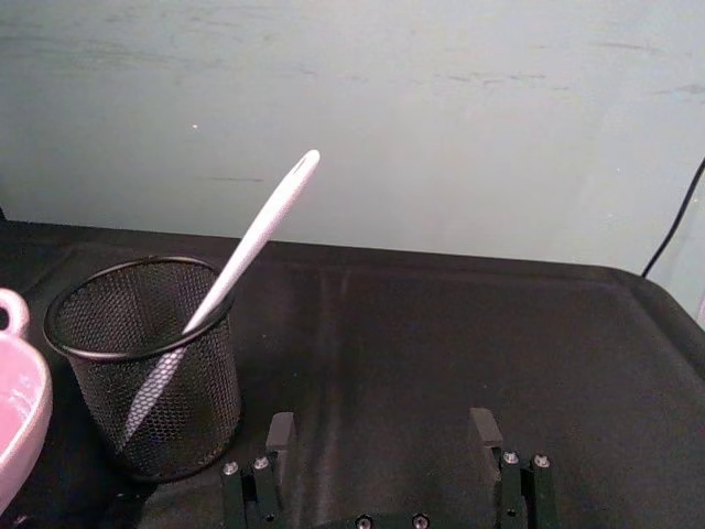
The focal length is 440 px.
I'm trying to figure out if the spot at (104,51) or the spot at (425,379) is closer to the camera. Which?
The spot at (425,379)
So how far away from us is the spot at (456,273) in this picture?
Approximately 44.4 centimeters
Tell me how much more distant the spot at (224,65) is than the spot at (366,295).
Approximately 26.8 centimeters
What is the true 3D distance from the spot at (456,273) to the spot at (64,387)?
Approximately 35.2 centimeters
